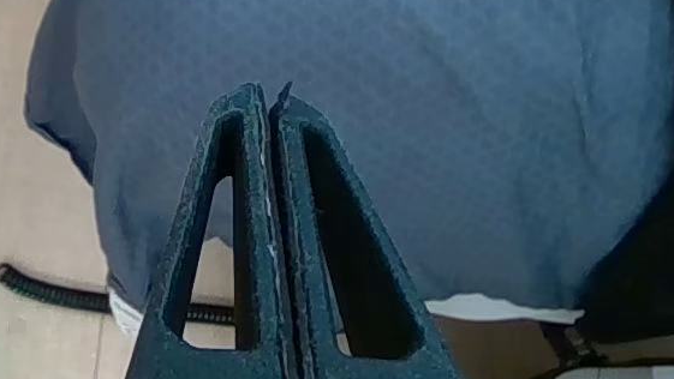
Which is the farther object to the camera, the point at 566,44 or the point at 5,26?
the point at 5,26

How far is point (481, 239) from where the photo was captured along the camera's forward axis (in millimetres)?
390

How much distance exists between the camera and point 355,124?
0.330 metres

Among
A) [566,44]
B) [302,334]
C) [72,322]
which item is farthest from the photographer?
[72,322]

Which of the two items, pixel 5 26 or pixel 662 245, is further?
pixel 5 26

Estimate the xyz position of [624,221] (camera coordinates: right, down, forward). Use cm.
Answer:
(12.7, 1.4, 38.5)

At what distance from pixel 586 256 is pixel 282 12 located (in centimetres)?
19.9

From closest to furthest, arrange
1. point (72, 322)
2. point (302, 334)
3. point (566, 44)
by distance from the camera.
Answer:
point (302, 334) → point (566, 44) → point (72, 322)

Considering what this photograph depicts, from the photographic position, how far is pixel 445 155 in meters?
0.345

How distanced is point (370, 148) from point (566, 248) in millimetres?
123

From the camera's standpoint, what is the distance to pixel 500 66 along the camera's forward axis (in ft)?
1.050

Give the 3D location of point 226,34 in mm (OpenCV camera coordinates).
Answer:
(-46, -64, 317)

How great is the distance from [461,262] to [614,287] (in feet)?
0.276

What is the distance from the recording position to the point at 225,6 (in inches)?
12.42

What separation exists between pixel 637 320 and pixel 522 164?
147mm

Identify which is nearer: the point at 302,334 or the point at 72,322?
the point at 302,334

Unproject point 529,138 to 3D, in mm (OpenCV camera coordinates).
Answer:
(78, -22, 344)

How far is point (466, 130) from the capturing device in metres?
0.336

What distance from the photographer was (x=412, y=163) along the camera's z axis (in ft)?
1.137

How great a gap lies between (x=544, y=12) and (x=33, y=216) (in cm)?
74.9

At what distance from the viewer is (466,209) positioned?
0.371 metres

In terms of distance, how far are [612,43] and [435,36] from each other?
6.6cm

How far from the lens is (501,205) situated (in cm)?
37.2
